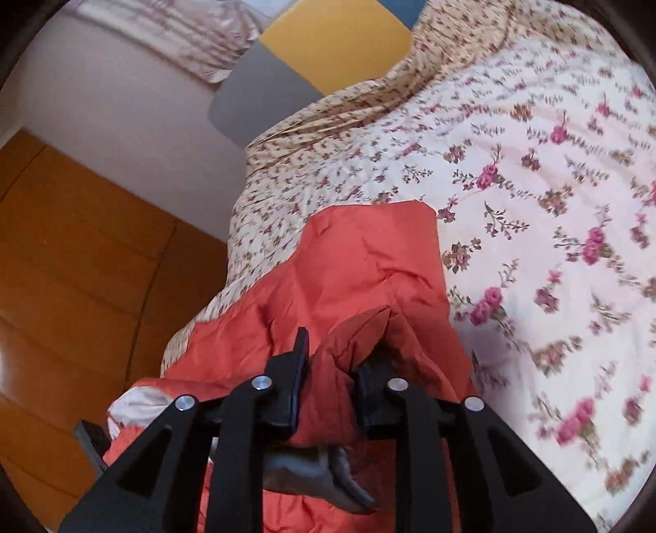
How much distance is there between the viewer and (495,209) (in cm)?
17.6

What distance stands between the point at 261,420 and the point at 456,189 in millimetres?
243

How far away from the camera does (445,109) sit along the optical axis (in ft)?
1.151

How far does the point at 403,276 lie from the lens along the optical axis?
0.543 feet

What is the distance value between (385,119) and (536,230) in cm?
46.5

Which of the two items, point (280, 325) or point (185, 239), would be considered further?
point (185, 239)

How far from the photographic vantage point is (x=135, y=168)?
1166 millimetres

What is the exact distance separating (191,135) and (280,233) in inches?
40.45

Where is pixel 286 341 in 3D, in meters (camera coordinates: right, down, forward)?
(-0.034, 0.056, 0.203)

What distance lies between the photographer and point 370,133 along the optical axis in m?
0.469

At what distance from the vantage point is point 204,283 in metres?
1.532

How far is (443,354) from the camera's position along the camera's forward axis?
129 millimetres

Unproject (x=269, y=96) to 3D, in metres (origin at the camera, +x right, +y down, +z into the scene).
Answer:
(-0.201, -0.615, 0.702)

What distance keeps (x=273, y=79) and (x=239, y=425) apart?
3.069 ft

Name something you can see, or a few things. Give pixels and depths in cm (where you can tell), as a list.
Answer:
- jacket (369,271): 17.5 cm
- floral quilt (533,172): 15.3 cm
- wooden wardrobe (82,266)

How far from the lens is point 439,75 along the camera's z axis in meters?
0.531

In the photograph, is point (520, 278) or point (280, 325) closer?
point (520, 278)

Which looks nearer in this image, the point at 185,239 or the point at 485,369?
the point at 485,369
